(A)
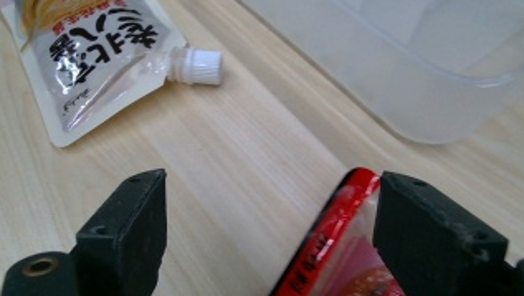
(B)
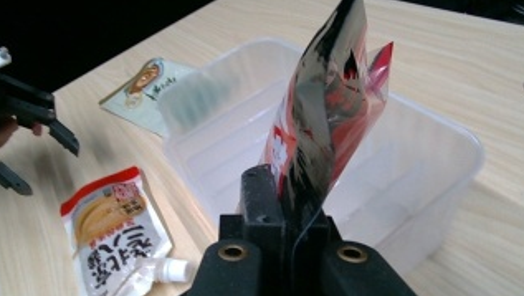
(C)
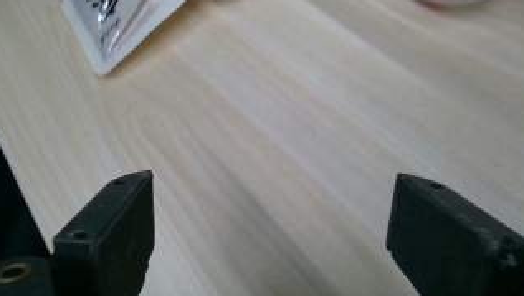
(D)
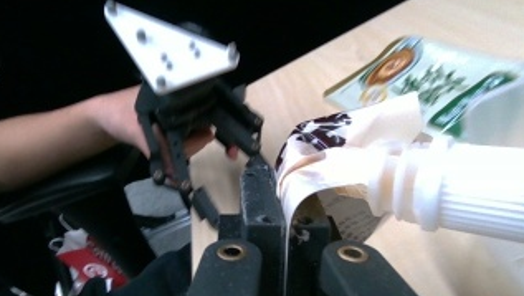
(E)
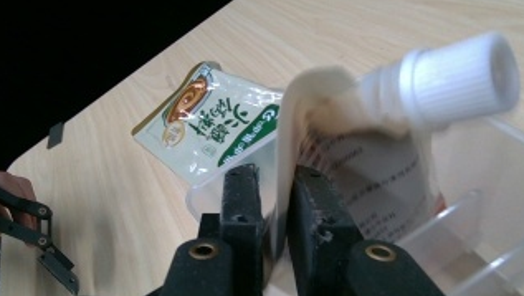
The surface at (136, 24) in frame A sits 20.4 centimeters from the camera.
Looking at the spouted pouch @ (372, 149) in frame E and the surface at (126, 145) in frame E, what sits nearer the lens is the spouted pouch @ (372, 149) in frame E.
